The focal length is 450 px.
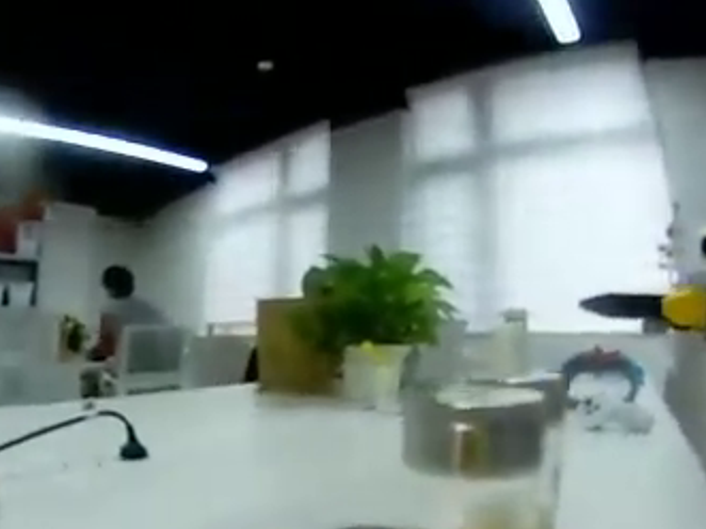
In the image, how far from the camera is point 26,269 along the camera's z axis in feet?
13.06

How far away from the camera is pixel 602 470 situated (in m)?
0.40

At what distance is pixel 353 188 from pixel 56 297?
350.3 cm

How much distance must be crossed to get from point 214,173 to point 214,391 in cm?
378.2

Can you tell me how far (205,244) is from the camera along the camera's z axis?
14.655 feet

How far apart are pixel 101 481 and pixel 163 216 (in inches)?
207.37

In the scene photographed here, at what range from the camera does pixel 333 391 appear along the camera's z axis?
1.12 meters

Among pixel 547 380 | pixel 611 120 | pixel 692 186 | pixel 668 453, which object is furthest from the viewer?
pixel 611 120

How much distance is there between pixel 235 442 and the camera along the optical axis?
574 mm

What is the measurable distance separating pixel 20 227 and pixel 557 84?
17.130ft

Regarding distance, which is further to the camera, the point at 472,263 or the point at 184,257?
the point at 184,257

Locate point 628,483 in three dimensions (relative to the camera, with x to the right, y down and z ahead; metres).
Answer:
(0.279, 0.208, 0.345)

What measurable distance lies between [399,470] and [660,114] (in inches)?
103.73

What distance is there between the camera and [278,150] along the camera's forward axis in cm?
394.5

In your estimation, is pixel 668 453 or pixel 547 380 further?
pixel 668 453

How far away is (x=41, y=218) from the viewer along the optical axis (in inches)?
166.28

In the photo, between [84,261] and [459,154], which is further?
[84,261]

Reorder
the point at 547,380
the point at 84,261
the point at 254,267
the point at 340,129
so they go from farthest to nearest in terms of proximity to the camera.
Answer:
the point at 84,261
the point at 254,267
the point at 340,129
the point at 547,380

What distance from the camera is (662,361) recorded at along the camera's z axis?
1.92 m

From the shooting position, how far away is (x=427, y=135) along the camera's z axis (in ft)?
9.84

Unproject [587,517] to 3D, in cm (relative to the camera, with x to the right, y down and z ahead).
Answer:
(19.2, 19.7, 28.1)

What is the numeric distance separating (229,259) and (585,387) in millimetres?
3672

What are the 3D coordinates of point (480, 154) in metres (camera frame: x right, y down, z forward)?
(0.806, -0.731, 2.744)
